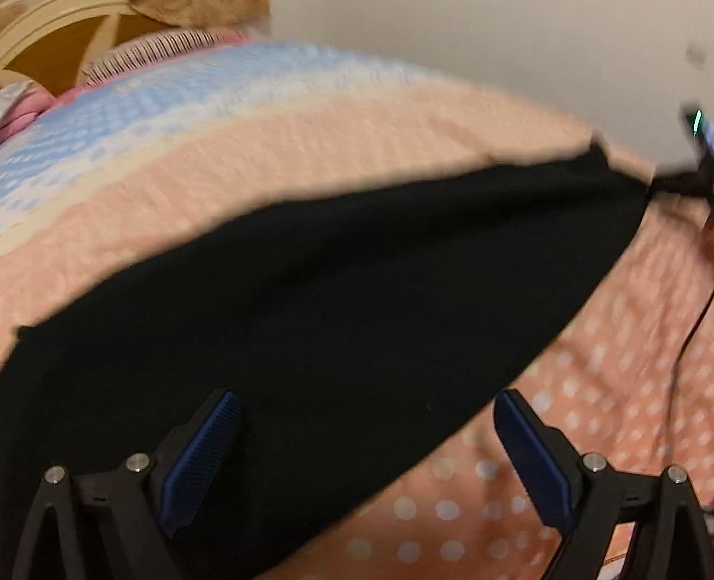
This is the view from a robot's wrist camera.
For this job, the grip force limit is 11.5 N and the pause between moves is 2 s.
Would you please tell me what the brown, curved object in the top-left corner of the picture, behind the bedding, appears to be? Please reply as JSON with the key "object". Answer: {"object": "wooden headboard"}
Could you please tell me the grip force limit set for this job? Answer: 11.5 N
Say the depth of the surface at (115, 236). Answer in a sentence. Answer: It's about 0.208 m away.
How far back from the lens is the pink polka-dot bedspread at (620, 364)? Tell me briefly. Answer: About 0.148 m from the camera.
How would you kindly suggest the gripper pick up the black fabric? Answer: Pinch an edge or corner gently.
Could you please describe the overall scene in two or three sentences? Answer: A black piece of fabric is spread out on a bed whose cover has peach, cream and blue areas and white dots. The camera's own two gripper fingers, with dark blue pads, reach in from the bottom, and part of another dark device with a small green light shows at the right edge. A plain pale wall and part of a wooden headboard are visible behind the bed.
